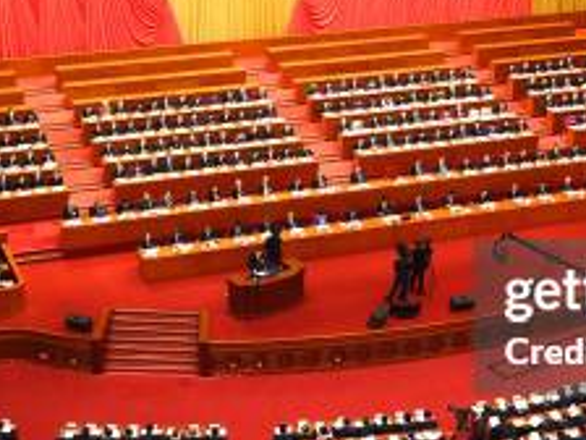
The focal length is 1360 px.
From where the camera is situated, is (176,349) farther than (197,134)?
No

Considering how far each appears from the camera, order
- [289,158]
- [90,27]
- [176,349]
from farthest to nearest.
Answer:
1. [90,27]
2. [289,158]
3. [176,349]

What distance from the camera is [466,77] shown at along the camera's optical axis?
22128 millimetres

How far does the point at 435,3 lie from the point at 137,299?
1048 cm

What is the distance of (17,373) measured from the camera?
51.4 feet

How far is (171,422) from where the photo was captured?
14.7 meters

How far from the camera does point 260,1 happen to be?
23743 millimetres

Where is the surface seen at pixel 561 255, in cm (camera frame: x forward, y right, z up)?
(1797, 355, -46)

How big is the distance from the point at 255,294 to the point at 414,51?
8.95 metres

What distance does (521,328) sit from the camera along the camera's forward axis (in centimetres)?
1608

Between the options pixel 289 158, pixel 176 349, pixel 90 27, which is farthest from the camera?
pixel 90 27

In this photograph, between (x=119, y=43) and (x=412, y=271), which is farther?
(x=119, y=43)

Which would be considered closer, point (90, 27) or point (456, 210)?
point (456, 210)

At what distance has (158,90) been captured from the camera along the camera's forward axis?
2228 cm

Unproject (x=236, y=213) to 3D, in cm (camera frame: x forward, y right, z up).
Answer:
(1794, -74, 9)

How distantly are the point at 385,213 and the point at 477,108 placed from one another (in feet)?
11.9

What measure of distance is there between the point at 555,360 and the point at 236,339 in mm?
8855

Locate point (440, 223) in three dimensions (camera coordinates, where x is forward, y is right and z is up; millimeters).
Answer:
(18114, 1973, -49)

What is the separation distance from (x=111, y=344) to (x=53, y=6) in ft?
27.6

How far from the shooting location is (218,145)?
19.4m

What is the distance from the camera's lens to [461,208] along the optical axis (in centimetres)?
1830

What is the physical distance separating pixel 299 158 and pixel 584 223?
4052 millimetres

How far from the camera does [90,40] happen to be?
22.8 metres
